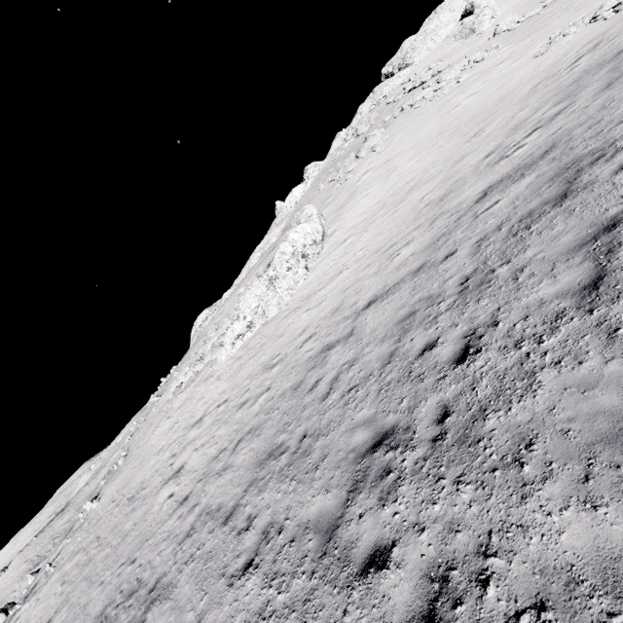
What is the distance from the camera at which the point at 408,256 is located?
12.2 metres

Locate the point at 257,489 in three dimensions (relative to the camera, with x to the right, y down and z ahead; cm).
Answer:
(-138, 455, 798)

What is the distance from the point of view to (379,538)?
4.42m

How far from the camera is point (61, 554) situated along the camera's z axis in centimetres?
1894

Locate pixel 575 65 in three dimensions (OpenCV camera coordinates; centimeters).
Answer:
(1306, -1214, 1539)

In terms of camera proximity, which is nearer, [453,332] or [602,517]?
[602,517]

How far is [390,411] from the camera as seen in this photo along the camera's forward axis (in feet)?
20.7

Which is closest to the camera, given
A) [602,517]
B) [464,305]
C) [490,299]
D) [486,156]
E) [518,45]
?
[602,517]

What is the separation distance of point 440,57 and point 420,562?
222ft

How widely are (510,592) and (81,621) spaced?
1432 centimetres

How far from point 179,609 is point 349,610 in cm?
518

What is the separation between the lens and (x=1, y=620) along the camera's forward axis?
28031 millimetres

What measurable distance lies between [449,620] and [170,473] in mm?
14100

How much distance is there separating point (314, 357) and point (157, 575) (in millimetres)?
7806

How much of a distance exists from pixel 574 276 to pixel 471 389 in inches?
105

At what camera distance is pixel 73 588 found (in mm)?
13195

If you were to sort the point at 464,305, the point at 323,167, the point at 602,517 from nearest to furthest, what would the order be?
1. the point at 602,517
2. the point at 464,305
3. the point at 323,167

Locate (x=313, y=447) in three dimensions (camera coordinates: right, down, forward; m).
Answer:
(0.06, 3.25, 7.45)

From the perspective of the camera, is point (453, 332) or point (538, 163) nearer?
point (453, 332)

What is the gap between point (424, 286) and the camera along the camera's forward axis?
9344 mm

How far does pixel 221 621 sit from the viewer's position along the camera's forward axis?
562cm

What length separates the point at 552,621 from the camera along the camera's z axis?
263cm

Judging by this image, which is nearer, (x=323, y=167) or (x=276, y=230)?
(x=276, y=230)
